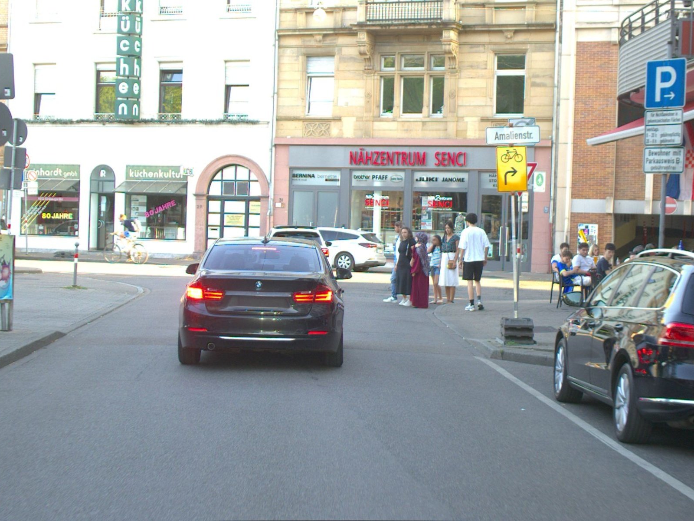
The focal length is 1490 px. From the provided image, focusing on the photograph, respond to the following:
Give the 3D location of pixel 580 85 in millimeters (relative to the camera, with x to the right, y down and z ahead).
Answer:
(8075, -5988, 51455)

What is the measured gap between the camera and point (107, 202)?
193 ft

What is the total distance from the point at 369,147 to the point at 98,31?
1238cm

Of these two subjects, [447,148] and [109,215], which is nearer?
[447,148]

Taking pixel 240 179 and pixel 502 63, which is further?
pixel 240 179

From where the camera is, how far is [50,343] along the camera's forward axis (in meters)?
18.3

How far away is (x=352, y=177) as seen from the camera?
5486 centimetres

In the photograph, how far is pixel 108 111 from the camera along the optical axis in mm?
58414

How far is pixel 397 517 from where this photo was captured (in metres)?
7.95

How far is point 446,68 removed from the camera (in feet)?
175

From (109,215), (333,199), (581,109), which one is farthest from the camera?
(109,215)

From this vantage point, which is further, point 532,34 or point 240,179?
point 240,179

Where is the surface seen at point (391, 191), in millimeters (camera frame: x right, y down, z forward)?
(1610, -2510, 54235)

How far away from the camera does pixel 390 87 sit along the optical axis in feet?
177

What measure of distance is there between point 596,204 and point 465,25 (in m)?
7.67

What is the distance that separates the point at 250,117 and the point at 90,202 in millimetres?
10475

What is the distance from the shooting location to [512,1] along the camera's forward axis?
52.6 m

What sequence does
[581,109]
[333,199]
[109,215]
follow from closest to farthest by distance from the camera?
[581,109] → [333,199] → [109,215]

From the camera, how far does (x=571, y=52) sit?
51.5 metres

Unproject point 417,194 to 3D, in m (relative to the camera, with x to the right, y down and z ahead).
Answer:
(2.52, -2.35, 53.53)

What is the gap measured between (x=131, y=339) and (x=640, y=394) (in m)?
9.83

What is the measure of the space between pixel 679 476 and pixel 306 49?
46.2 metres

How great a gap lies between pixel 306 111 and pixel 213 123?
3.83 meters
